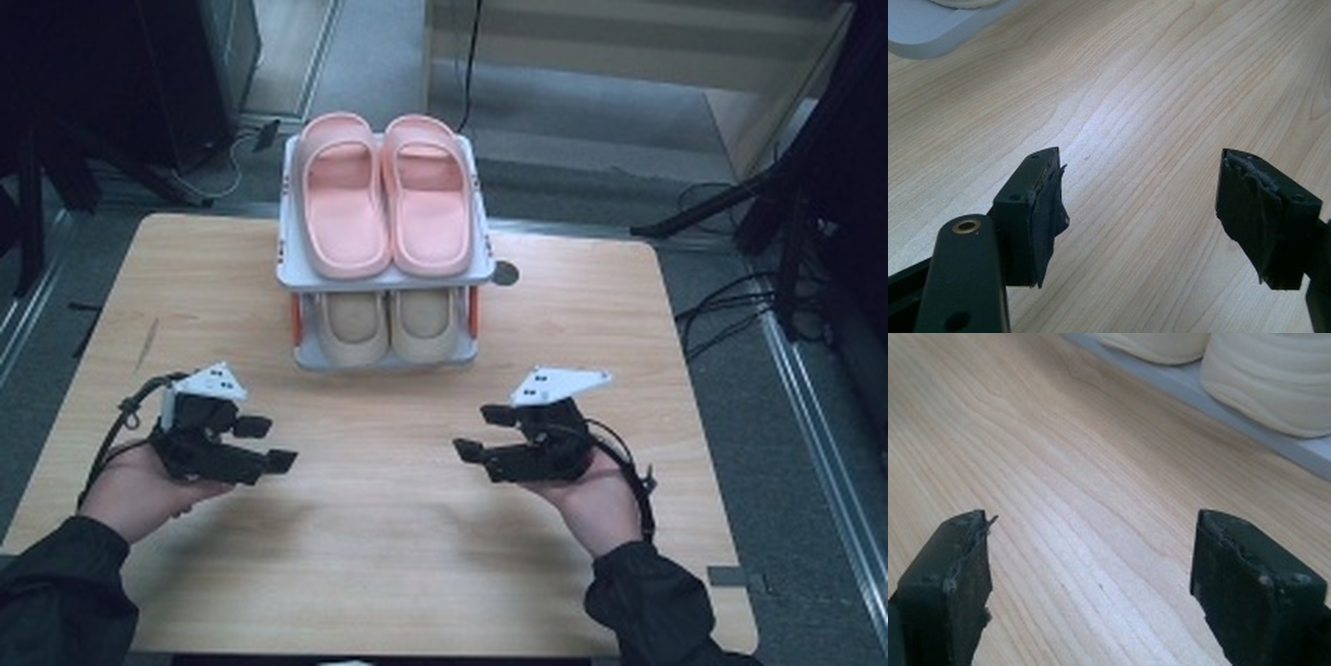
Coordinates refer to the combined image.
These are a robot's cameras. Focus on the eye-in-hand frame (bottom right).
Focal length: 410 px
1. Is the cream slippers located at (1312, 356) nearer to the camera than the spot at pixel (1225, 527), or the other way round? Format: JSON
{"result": "spot at pixel (1225, 527)"}
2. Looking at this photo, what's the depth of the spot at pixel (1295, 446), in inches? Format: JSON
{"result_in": 9}
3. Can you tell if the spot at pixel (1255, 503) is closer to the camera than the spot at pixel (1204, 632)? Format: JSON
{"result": false}
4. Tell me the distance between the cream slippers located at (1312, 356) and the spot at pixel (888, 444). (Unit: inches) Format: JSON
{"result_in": 9}
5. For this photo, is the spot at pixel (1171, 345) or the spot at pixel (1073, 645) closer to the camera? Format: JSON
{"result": "spot at pixel (1073, 645)"}
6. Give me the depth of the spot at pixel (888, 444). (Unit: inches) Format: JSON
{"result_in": 10}
